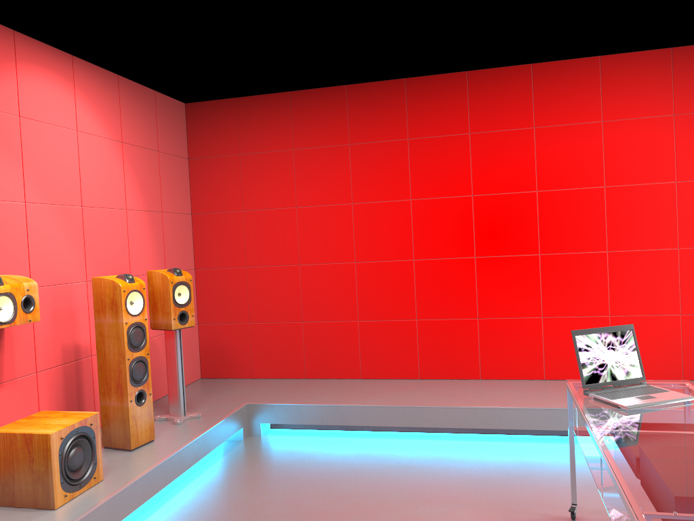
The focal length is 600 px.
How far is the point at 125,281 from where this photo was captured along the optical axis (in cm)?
360

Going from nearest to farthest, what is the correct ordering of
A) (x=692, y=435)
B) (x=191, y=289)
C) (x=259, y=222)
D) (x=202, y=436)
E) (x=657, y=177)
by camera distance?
1. (x=692, y=435)
2. (x=202, y=436)
3. (x=191, y=289)
4. (x=657, y=177)
5. (x=259, y=222)

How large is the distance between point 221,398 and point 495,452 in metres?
2.11

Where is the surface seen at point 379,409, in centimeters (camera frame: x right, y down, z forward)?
(23, 106, 429)

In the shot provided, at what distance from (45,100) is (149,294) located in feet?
4.58

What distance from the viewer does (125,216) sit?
4460 millimetres

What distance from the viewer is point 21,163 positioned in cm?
349

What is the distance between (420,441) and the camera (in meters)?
4.24

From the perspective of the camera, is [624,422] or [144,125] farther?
[144,125]

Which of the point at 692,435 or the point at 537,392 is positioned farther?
the point at 537,392

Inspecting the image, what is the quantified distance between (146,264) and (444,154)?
8.34ft

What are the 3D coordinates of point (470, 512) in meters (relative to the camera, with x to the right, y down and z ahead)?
(0.64, 1.30, 3.10)

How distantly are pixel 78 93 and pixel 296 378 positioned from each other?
283cm

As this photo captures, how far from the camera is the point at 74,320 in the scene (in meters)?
3.88

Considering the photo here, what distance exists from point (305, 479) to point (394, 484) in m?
0.55

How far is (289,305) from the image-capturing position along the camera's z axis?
207 inches

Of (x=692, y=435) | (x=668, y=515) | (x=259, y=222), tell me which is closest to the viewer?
(x=668, y=515)

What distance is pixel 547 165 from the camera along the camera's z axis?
4715mm

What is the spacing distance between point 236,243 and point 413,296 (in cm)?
164

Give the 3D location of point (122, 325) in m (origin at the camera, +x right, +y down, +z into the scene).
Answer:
(-1.33, 0.39, 3.55)

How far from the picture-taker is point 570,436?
9.72 feet

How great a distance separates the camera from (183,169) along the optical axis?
5341mm

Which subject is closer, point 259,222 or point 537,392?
point 537,392
